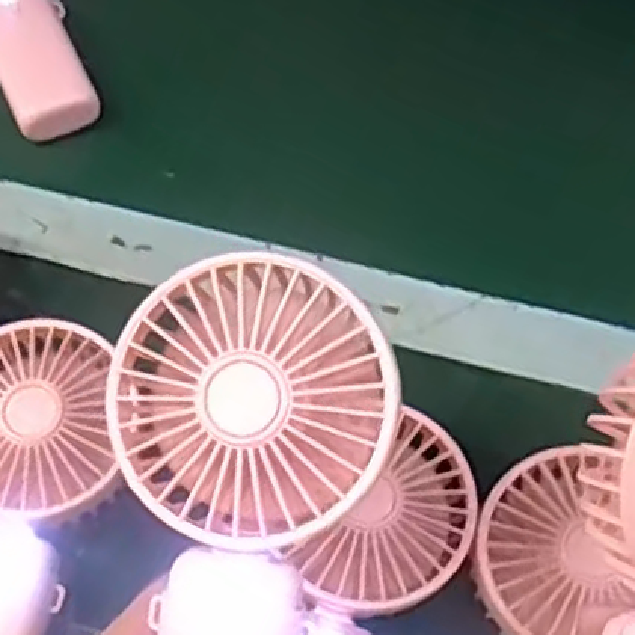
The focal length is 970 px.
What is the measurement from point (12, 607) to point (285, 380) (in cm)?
17.4

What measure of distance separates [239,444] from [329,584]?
0.120 metres

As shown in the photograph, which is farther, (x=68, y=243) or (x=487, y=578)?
(x=68, y=243)

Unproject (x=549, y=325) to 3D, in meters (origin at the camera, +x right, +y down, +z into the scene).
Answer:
(0.113, 0.005, 0.483)

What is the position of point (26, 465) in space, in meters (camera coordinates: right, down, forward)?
(-0.118, 0.060, 0.384)

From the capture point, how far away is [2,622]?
0.369 meters

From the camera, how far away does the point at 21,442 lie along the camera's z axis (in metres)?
0.386

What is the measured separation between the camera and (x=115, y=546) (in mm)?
412

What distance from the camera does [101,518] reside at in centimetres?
41.4

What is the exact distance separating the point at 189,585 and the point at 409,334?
21.5cm

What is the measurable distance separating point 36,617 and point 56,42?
0.311 metres

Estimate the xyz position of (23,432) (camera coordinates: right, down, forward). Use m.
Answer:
(-0.121, 0.047, 0.389)

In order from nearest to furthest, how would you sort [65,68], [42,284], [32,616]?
1. [32,616]
2. [42,284]
3. [65,68]

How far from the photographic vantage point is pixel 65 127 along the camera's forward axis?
52.7 centimetres

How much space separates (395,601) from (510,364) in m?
0.148

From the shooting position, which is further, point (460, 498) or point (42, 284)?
point (42, 284)

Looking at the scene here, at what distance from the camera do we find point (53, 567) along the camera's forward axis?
1.251 feet

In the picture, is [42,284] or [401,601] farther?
[42,284]

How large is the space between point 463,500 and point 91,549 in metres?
0.161

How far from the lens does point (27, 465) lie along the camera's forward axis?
0.384m

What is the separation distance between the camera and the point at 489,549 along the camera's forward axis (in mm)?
382

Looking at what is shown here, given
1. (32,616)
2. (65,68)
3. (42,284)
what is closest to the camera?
(32,616)

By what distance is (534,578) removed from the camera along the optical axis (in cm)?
37.5
